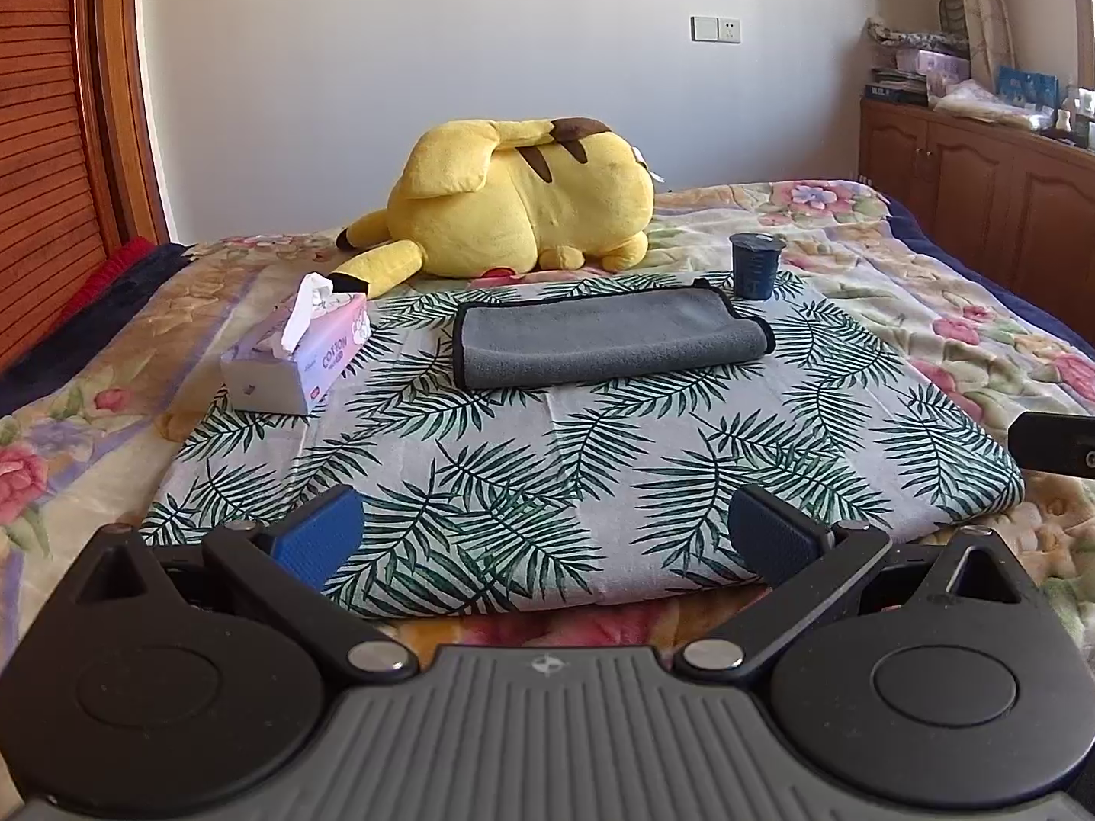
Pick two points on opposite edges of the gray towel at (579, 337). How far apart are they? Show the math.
True size ~ 27.9 cm
Edges: (453, 350), (763, 320)
Size in the image = sqrt((763 - 453)**2 + (350 - 320)**2) = 311 px
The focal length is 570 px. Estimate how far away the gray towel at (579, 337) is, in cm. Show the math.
Depth = focal length * true size / size in the image = 570 * 27.9 / 311 = 51.1 cm
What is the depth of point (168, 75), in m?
1.38
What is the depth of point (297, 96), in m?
1.50
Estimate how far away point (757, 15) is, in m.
1.50
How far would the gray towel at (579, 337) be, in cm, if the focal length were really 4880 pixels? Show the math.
Depth = focal length * true size / size in the image = 4880 * 27.9 / 311 = 437.8 cm
